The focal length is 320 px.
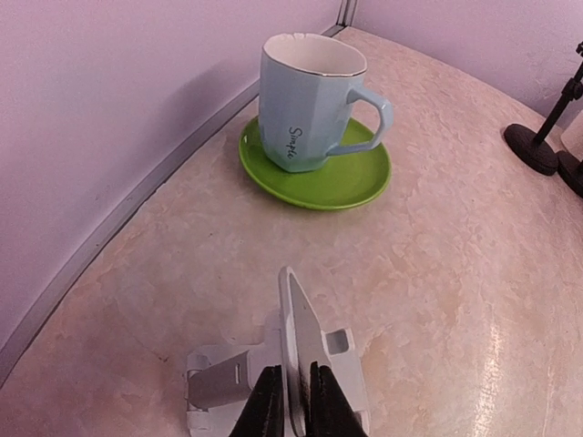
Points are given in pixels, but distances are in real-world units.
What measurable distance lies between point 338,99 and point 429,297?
0.563ft

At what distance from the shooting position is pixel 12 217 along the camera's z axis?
158mm

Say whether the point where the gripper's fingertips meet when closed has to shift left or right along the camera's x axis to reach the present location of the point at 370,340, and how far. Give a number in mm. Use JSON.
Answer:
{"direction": "right", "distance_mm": 54}

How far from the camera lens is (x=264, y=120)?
10.28 inches

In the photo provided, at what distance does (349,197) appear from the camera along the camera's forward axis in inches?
11.35

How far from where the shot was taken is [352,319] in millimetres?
224

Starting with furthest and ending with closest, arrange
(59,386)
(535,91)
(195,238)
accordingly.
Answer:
(535,91) > (195,238) > (59,386)

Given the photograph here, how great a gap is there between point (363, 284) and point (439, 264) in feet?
0.257

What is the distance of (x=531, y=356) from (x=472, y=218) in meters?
0.156

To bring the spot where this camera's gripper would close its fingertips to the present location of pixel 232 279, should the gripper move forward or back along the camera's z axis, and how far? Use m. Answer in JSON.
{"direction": "forward", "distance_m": 0.137}

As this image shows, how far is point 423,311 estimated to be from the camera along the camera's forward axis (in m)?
0.234

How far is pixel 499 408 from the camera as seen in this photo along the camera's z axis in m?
0.186

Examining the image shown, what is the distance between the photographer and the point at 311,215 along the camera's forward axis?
27.8 centimetres

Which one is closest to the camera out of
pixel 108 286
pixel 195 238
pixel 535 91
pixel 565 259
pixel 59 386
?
pixel 59 386

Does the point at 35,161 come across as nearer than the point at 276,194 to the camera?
Yes

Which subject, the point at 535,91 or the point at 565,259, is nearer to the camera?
the point at 565,259

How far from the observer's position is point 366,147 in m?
0.245

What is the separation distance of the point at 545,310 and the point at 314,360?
29.2 cm

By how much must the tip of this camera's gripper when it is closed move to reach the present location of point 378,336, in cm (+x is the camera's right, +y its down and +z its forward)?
(6.1, 3.4, 12.3)

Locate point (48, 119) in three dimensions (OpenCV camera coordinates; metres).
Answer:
(-0.158, -0.064, 0.160)

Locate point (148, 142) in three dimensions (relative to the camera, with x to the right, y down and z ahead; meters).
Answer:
(-0.135, -0.072, 0.276)

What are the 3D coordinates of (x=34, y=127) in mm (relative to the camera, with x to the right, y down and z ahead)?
(-163, -58, 151)

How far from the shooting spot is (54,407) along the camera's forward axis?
147 mm

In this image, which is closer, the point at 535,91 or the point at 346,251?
the point at 346,251

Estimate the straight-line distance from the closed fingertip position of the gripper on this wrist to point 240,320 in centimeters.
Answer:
12.6

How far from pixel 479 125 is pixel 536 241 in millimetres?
225

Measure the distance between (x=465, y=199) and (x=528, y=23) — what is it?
556mm
